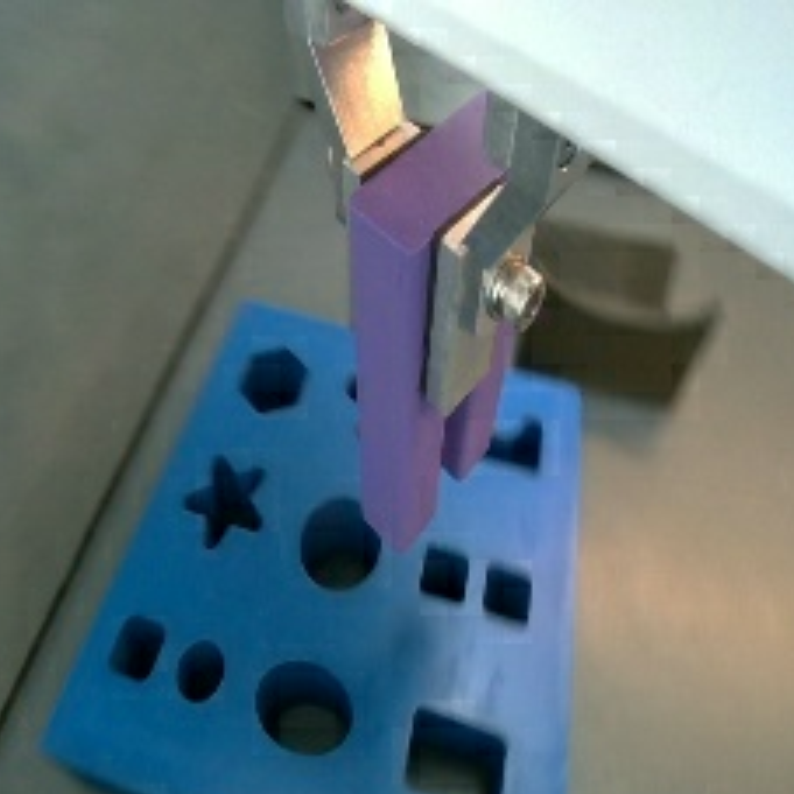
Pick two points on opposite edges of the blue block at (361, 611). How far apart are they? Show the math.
Actual size ≈ 22.3 cm
Edges: (131, 551), (568, 666)
Size in the image = sqrt((568 - 131)^2 + (666 - 551)^2) = 452 px
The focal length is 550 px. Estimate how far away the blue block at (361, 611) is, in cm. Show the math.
Depth = focal length * actual size / size in the image = 550 * 22.3 / 452 = 27.1 cm
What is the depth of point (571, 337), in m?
0.381
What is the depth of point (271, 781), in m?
0.235
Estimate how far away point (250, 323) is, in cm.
36.0
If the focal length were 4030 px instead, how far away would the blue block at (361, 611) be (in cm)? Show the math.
Depth = focal length * actual size / size in the image = 4030 * 22.3 / 452 = 198.8 cm
